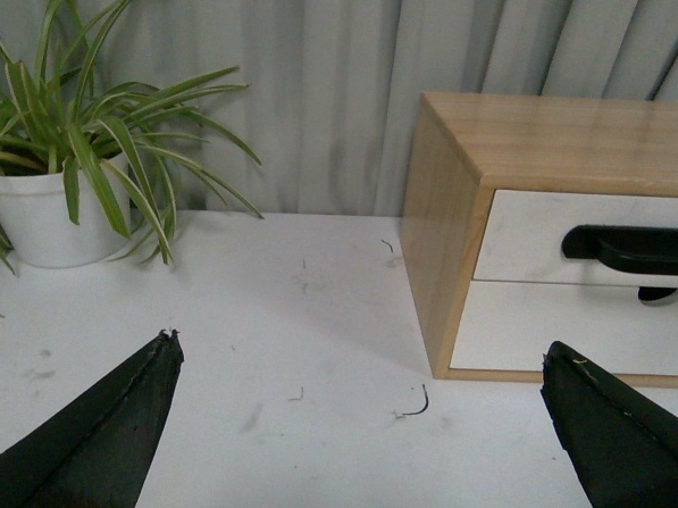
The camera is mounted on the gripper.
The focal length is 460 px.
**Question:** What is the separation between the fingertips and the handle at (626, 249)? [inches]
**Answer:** Distance is 12.3 in.

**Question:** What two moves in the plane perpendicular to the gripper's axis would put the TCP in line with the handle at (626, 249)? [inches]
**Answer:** It's 8.6 in to the right and 3.9 in down in the gripper's frame.

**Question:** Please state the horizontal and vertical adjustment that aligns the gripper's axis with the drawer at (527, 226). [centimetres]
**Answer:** To line the gripper up with the drawer at (527, 226) in its own frame, it should move 15.3 cm to the right and 9.1 cm down.

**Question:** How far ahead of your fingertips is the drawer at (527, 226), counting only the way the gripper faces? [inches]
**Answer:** Something like 8.8 in.

